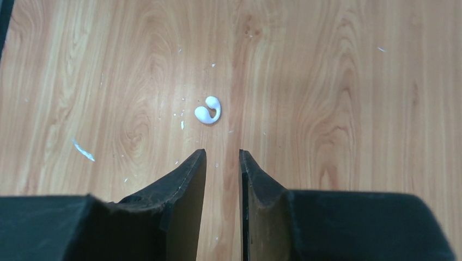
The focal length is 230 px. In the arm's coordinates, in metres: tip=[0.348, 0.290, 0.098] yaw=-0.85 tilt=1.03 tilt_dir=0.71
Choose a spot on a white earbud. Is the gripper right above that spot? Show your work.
White earbud: at (201, 112)
Where the gripper would land: (222, 159)
Offset right in the picture: about -0.020 m
Offset up in the picture: about 0.045 m
Picture right, in the arm's axes = (cos(yaw), sin(yaw)) = (cos(-0.85), sin(-0.85)) = (0.660, -0.751)
Picture up, in the arm's axes = (-sin(yaw), cos(yaw)) = (0.751, 0.660)
Move = offset right * picture right + offset up * picture up = -0.020 * (0.660, -0.751) + 0.045 * (0.751, 0.660) = (0.021, 0.045) m
Target = tip + move = (0.348, 0.290) + (0.021, 0.045) = (0.369, 0.335) m
Distance to move = sqrt(0.021^2 + 0.045^2) = 0.050 m
Lined up (within 0.02 m)? 0.050 >= 0.02, so no
